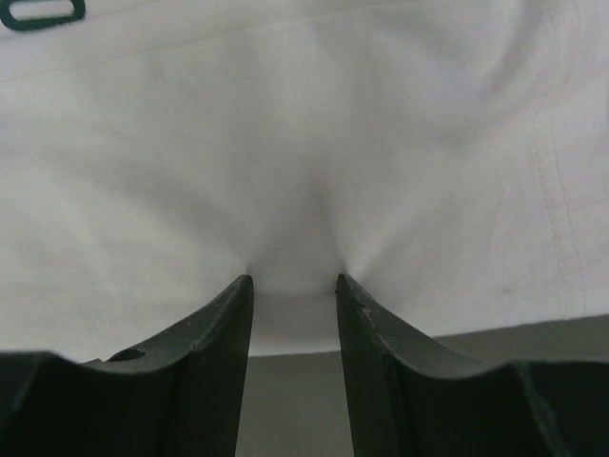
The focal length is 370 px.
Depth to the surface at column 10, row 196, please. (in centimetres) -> 14.4 centimetres
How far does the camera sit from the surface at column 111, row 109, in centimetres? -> 13.3 centimetres
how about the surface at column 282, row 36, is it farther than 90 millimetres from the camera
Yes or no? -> Yes
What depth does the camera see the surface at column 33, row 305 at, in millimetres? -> 157 millimetres
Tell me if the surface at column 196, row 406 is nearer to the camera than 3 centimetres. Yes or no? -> No
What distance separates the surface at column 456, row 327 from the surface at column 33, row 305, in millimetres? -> 177 millimetres
